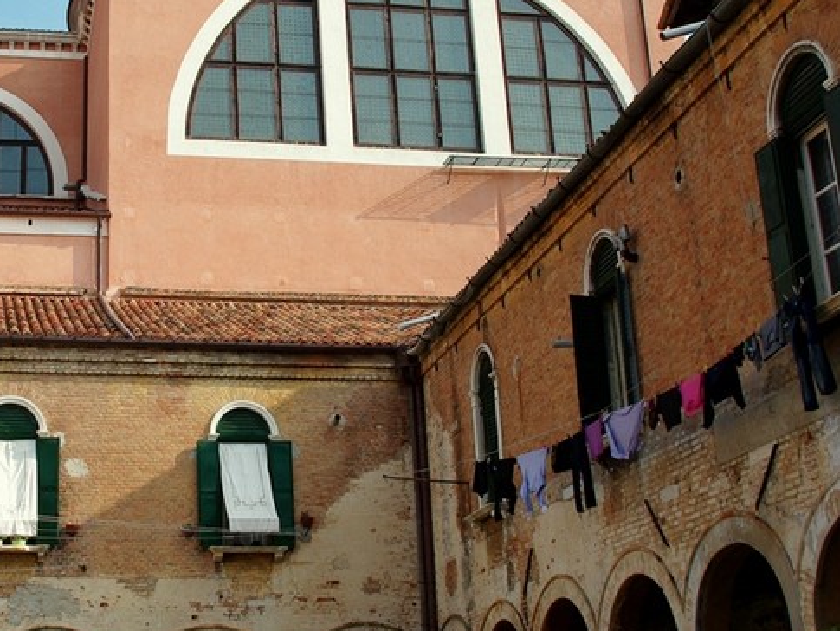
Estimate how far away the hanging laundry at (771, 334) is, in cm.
1121.9
